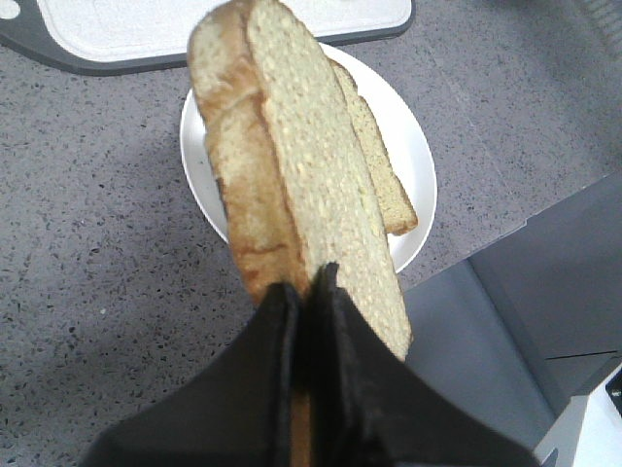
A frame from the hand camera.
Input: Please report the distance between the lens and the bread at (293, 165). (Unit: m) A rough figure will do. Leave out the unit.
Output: 0.13
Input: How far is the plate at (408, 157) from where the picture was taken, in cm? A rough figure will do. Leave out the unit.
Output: 36
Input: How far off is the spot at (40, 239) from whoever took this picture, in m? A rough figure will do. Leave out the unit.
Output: 0.25
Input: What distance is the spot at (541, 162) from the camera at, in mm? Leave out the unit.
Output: 439
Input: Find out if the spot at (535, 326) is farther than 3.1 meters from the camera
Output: no
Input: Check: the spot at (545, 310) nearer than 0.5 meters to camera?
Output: no
